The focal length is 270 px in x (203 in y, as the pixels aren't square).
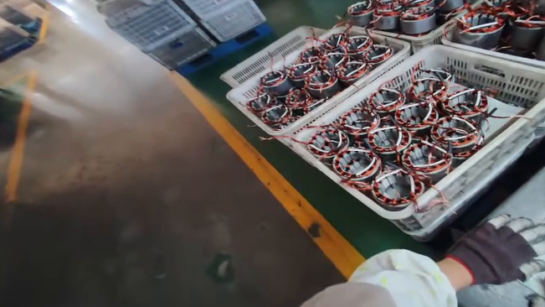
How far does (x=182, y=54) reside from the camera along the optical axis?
2.698m

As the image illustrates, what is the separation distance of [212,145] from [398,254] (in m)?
1.939

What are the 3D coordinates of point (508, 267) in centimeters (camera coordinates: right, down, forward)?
(36.7, 24.3, 35.0)

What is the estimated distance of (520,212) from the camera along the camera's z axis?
420mm

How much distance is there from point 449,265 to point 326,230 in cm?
95.0

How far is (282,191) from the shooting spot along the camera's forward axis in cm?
155.4

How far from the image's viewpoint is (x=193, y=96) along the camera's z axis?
2.482 metres

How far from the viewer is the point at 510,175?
0.909m

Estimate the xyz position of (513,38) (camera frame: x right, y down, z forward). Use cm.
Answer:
(69.4, -45.0, 58.8)

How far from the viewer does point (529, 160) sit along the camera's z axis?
0.905m

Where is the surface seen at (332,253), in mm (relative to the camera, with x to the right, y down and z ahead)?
(277, 601, 1229)

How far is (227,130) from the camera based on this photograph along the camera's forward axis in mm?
2019

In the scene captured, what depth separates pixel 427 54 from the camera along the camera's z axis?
2.325ft

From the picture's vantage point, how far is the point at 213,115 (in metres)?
2.178

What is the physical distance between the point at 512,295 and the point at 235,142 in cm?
170.9

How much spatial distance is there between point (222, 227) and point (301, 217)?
18.19 inches
